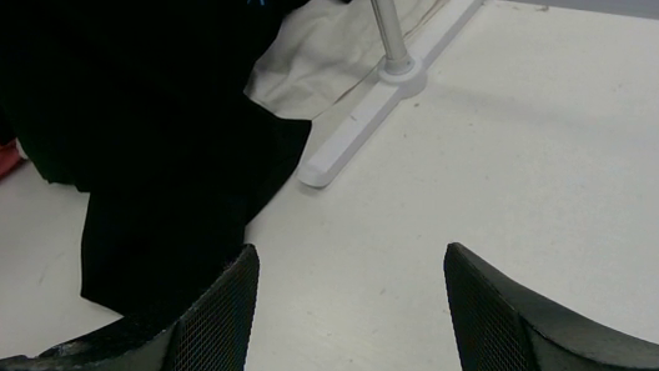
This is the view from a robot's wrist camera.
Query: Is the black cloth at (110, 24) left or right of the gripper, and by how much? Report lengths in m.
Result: 0.240 m to the left, more or less.
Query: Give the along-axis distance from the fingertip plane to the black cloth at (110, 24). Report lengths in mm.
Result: Roughly 340 mm ahead of the tips.
